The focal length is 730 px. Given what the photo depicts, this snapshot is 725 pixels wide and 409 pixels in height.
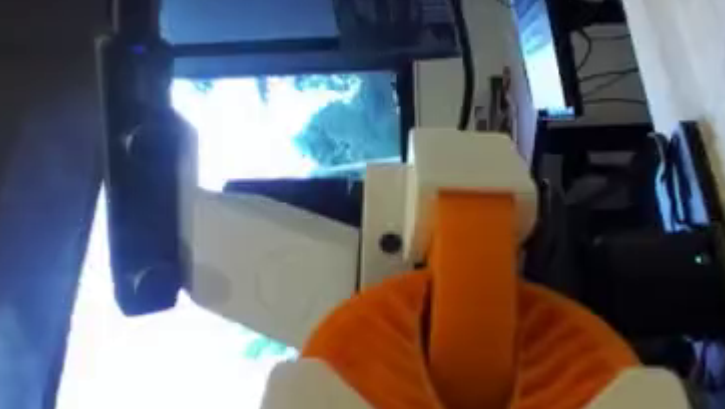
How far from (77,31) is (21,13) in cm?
30.5

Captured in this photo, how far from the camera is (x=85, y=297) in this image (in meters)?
3.00

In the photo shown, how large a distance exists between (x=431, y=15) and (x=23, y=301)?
1928mm

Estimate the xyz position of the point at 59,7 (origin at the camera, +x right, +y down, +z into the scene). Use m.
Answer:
(-1.446, -0.947, 3.814)

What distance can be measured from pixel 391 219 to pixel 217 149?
3.63 metres

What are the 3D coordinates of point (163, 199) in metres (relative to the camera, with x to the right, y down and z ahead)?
(-0.085, -0.002, 0.333)

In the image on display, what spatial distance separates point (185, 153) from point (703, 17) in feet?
1.02

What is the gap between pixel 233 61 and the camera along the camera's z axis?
155.24 inches

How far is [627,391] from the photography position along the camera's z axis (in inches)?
5.54

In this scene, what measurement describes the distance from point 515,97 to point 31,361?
203.1cm

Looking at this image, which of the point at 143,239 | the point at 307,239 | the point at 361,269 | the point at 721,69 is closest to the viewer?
the point at 361,269

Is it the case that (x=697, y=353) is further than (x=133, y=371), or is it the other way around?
(x=133, y=371)

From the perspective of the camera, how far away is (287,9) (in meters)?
3.99

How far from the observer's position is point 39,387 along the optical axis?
2.82 m

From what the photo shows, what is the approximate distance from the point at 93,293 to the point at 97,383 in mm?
370

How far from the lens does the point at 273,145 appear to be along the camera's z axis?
379.3cm

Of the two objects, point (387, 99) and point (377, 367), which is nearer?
point (377, 367)

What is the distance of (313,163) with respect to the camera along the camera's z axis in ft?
12.21

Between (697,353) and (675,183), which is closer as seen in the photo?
(697,353)

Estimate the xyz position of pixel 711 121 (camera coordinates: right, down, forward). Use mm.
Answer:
(208, -50, 419)

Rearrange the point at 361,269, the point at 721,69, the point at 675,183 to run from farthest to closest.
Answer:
the point at 675,183, the point at 721,69, the point at 361,269

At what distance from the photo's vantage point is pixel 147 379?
9.258 ft

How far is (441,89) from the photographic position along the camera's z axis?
3225 mm
